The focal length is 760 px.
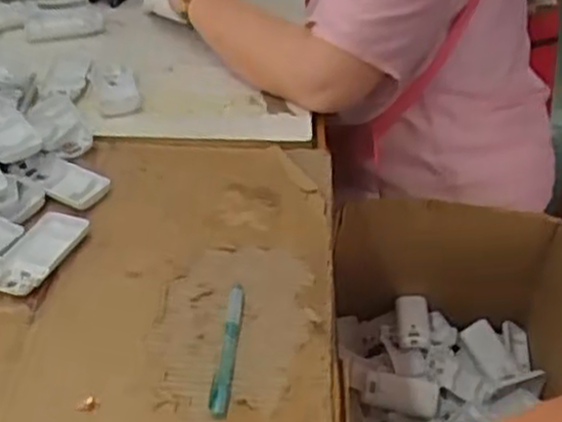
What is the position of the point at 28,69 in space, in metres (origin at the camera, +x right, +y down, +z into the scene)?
(-0.275, -0.154, 0.828)

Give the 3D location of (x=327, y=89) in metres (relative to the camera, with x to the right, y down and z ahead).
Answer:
(0.046, -0.122, 0.764)

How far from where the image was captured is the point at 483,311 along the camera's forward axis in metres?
0.991

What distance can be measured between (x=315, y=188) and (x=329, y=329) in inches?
6.30

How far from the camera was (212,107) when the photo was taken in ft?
2.621

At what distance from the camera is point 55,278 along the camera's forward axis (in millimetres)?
613

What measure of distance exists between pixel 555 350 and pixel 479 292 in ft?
0.416

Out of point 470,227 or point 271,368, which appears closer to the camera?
point 271,368

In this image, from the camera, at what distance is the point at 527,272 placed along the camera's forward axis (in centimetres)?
93.4

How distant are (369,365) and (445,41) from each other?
0.381 m

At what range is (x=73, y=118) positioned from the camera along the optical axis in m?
0.760

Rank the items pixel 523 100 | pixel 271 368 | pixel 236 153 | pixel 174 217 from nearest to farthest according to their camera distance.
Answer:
pixel 271 368
pixel 174 217
pixel 236 153
pixel 523 100

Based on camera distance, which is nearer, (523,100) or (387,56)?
(387,56)

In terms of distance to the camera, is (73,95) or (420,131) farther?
(420,131)

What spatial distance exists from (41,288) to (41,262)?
0.034 m

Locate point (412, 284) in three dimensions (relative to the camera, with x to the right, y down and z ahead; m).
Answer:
(0.165, 0.092, 0.962)

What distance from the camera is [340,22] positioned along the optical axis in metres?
0.767

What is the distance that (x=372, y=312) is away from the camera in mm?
1006

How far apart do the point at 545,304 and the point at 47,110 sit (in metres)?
0.635

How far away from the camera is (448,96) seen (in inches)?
35.35

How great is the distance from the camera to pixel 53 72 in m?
0.831

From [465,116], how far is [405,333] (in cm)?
27.7

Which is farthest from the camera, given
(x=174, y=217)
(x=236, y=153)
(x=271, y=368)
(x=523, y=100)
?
(x=523, y=100)
